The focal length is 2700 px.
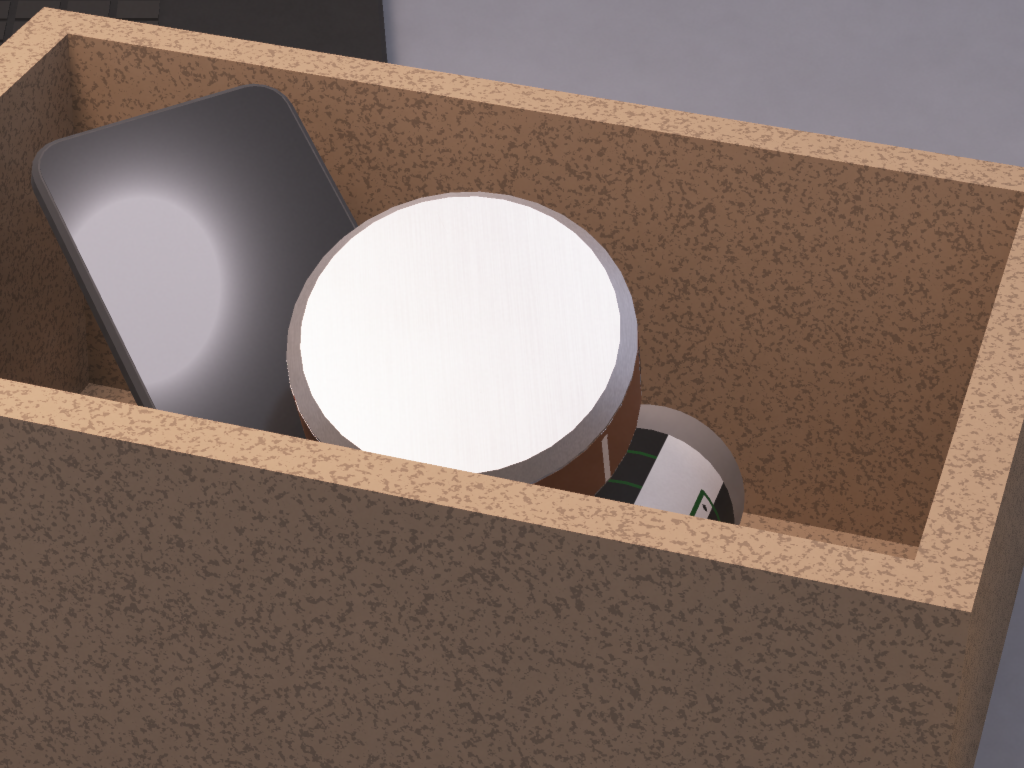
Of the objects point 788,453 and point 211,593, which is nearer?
point 211,593

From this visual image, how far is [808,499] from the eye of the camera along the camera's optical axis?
77.1 centimetres

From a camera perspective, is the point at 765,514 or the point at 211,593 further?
the point at 765,514

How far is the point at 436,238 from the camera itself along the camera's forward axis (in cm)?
66.0

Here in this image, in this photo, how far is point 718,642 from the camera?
570 millimetres

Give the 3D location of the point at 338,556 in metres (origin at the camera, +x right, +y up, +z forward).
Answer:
(-0.038, -0.038, 0.589)

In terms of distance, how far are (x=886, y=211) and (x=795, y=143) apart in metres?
0.030

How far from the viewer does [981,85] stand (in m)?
1.031

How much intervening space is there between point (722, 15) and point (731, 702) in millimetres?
546

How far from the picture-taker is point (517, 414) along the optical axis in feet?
2.083

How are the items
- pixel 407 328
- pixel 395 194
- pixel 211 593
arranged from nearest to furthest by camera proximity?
pixel 211 593
pixel 407 328
pixel 395 194

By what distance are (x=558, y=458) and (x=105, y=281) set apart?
134 mm

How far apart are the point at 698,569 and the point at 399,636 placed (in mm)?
74

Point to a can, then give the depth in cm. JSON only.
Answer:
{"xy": [471, 343], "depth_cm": 64.5}

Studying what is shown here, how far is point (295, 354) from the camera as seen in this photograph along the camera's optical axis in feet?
2.129

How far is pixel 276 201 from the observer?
70.8cm

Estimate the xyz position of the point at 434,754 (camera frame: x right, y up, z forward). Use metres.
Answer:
(-0.018, -0.084, 0.610)

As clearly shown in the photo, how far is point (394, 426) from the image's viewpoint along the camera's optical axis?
0.636 m
